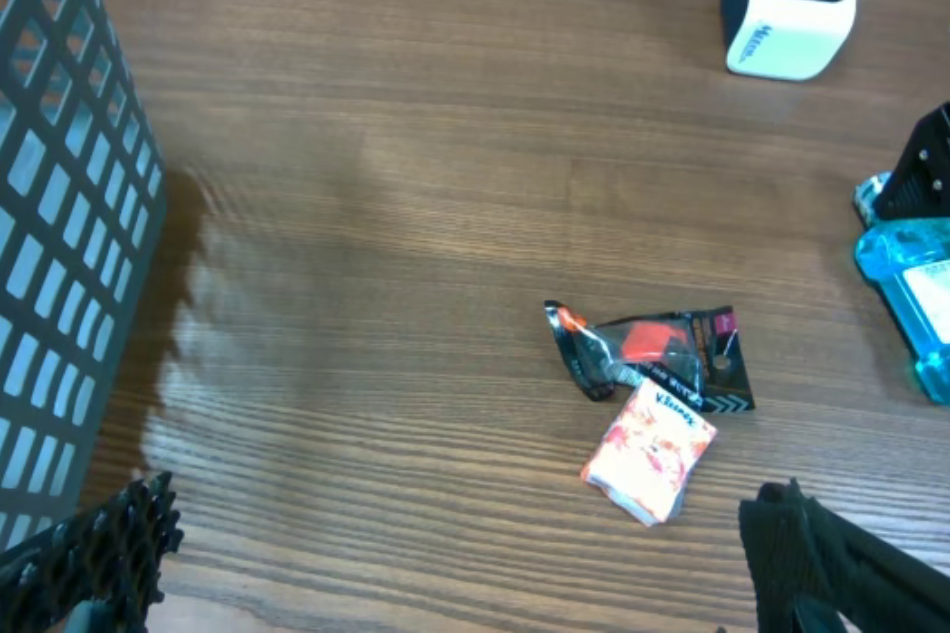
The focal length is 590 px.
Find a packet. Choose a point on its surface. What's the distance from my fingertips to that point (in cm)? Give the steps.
Where the fingertips would meet: pixel (452, 517), depth ≈ 9.5 cm
Packet: pixel (675, 349), depth ≈ 38.3 cm
Ahead = object depth - fingertip depth = 38.3 - 9.5 = 28.8 cm
Right of the fingertips ≈ 14.3 cm
Down from the fingertips ≈ -0.8 cm
Total distance = √(ahead² + right² + down²) = √(28.8² + 14.3² + (-0.8)²) = 32.2 cm
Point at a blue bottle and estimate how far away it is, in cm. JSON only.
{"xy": [912, 252], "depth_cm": 41.8}
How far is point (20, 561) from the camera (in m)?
0.068
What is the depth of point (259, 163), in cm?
44.3
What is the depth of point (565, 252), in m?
0.433
